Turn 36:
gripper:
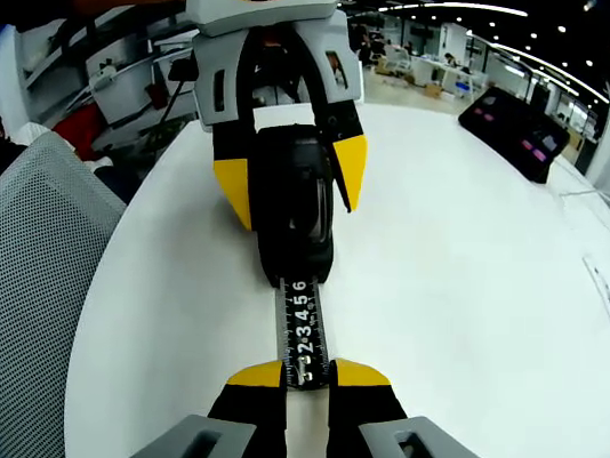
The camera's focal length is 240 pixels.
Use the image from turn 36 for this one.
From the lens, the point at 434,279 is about one hundred fifty-eight millimetres away.
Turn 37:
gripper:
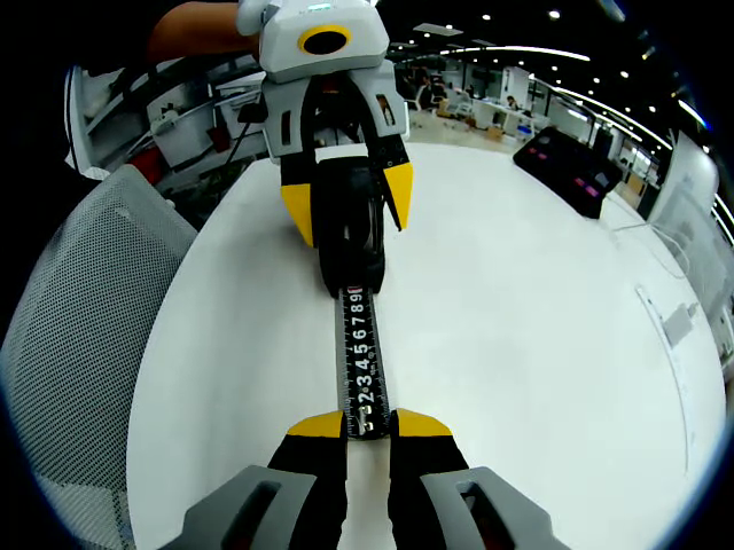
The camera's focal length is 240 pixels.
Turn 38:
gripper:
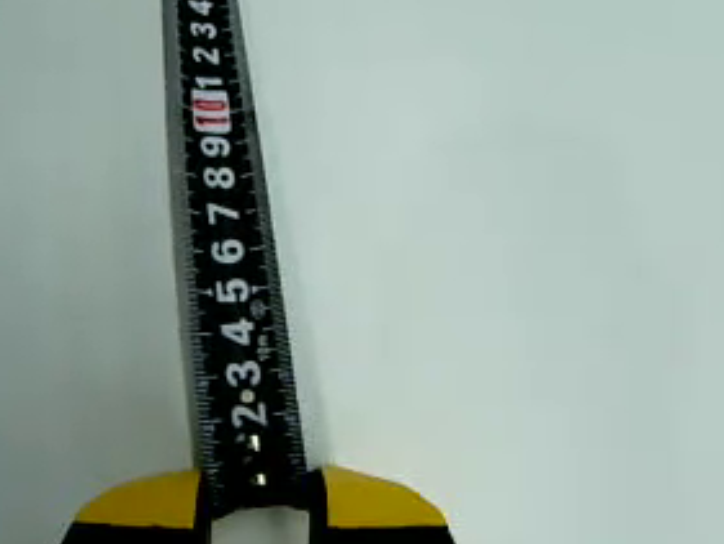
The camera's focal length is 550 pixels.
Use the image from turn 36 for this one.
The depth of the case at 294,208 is one hundred thirty-one millimetres.
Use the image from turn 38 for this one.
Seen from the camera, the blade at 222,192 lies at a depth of one hundred twenty-five millimetres.
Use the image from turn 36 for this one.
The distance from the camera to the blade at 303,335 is one hundred twenty-four millimetres.
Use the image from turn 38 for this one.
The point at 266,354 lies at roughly one hundred eighteen millimetres from the camera.
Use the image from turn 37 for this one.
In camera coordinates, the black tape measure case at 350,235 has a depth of one hundred fifty-nine millimetres.
